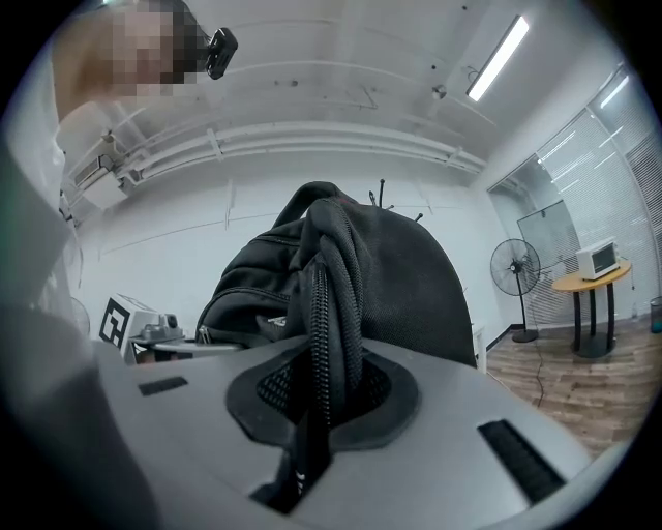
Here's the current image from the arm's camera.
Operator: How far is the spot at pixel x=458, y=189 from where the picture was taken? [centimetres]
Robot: 209.6cm
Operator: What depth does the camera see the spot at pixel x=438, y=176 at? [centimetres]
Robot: 209.3cm
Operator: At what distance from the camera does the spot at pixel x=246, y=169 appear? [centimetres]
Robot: 167.2cm
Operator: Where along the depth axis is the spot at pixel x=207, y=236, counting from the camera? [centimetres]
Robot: 138.4cm
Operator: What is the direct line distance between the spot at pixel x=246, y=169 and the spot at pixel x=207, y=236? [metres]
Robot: 0.980m
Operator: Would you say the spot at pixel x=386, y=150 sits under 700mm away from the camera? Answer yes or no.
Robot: no
